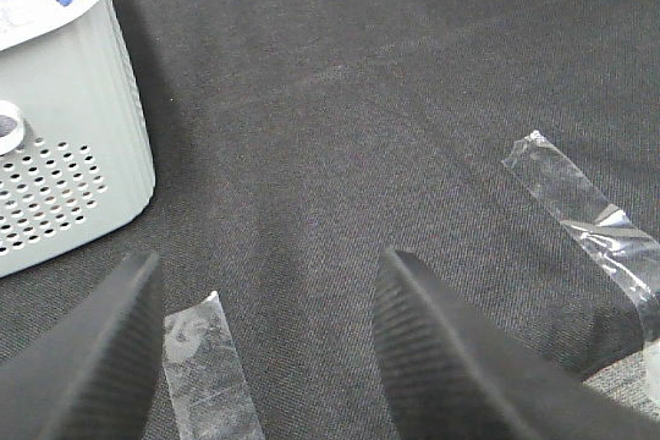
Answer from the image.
> Lining up with the tape strip located at [215, 413] — what's the left/right and up/down move for the gripper?
a. right: 2.7 centimetres, up: 20.7 centimetres
b. right: 2.7 centimetres, down: 20.7 centimetres
c. left: 2.7 centimetres, up: 20.7 centimetres
d. left: 2.7 centimetres, down: 20.7 centimetres
d
> How far is it, along the gripper's heading, from the fingertips to the tape strip located at [215, 413]?
a. 17.5 centimetres
b. 7.7 centimetres
c. 5.1 centimetres
d. 11.6 centimetres
a
